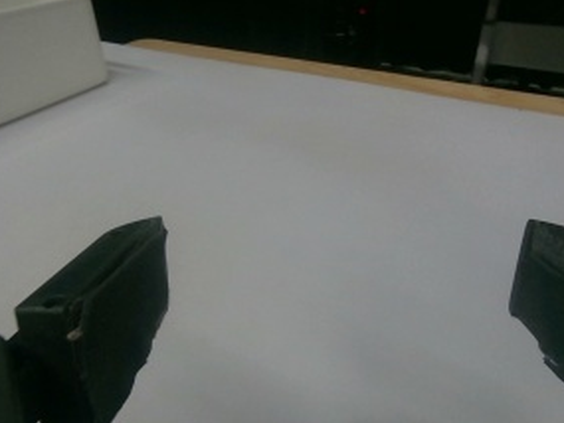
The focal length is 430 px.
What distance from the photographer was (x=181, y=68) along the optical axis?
1.771ft

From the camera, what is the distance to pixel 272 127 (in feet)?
1.30

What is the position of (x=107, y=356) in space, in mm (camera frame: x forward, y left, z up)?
(70, 28, -24)

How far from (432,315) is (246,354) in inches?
3.77

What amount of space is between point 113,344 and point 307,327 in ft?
0.50

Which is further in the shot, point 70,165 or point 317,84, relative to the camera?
point 317,84

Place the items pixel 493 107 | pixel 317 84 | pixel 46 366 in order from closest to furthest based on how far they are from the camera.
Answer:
pixel 46 366 → pixel 493 107 → pixel 317 84

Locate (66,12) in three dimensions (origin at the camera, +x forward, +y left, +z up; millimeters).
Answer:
(433, 213, 197)

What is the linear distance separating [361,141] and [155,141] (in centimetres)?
18.0

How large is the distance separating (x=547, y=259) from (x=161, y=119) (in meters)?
0.39

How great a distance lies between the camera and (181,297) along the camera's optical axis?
236 millimetres

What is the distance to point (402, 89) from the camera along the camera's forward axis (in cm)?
45.2

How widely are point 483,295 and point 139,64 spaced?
50.0 cm

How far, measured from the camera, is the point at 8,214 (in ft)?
1.00

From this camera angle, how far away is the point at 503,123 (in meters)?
0.38

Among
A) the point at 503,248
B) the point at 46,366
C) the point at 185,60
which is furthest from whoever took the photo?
the point at 185,60

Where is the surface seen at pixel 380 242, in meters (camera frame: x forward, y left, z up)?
(0.263, -0.061, -0.019)

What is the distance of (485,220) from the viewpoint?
0.27 meters

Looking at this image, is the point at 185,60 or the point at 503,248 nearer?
the point at 503,248

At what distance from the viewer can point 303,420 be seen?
0.18m

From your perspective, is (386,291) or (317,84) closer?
(386,291)

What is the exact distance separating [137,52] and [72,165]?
30.5cm

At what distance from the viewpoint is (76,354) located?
0.06 meters
